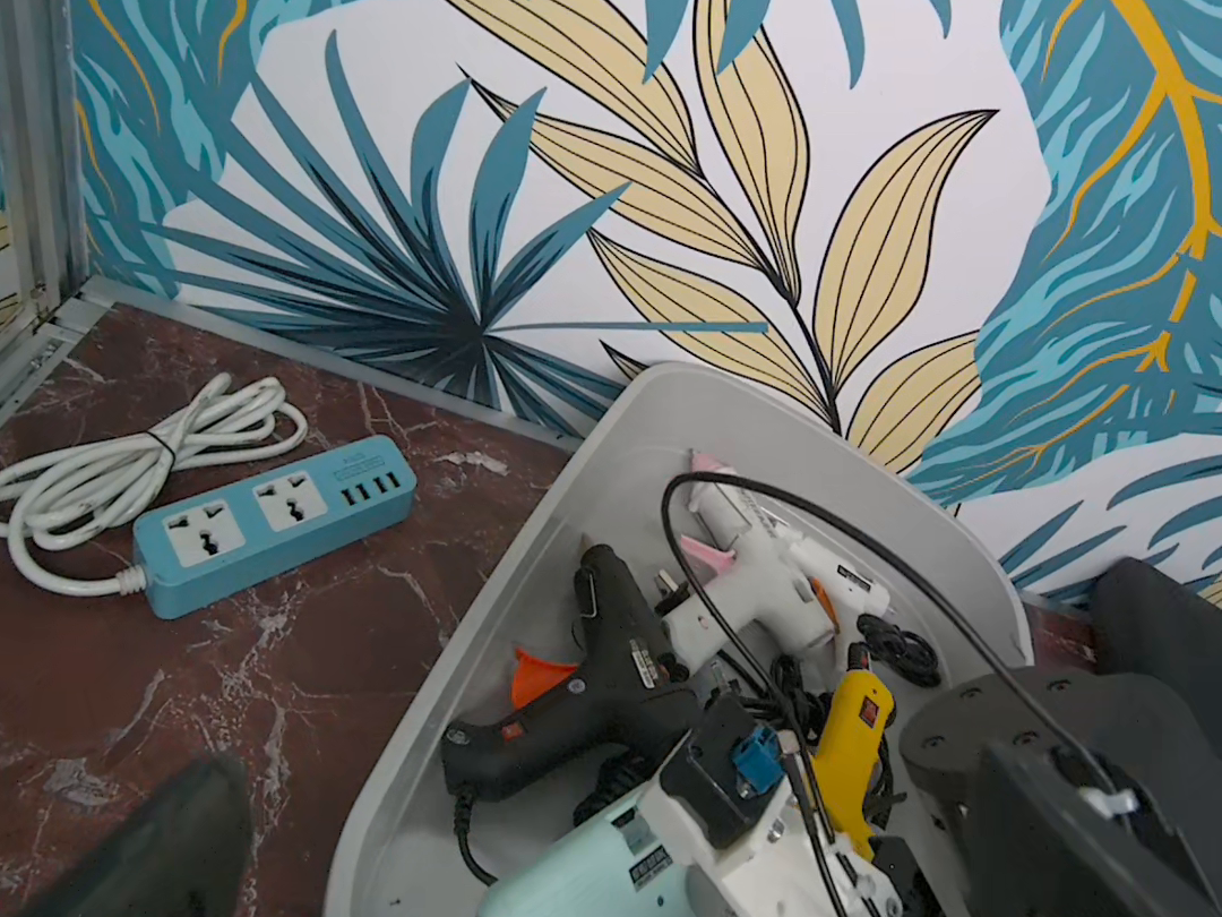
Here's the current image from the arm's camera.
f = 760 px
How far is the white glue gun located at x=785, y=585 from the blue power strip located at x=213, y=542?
Straight line: 37.1 cm.
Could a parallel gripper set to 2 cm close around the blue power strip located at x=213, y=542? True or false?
False.
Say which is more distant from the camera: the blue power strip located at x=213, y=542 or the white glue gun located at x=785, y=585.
It would be the white glue gun.
